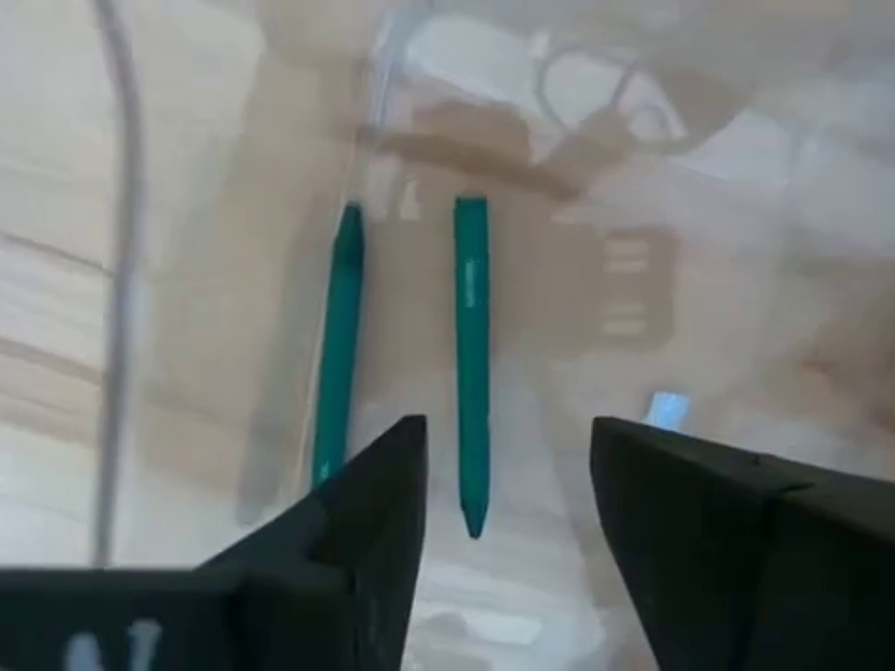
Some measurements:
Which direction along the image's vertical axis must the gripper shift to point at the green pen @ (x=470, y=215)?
Up
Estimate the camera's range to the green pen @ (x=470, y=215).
5.9in
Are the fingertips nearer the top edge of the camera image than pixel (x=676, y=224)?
No
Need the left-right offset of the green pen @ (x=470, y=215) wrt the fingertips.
Left by 0.3in
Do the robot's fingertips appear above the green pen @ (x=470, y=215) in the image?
No
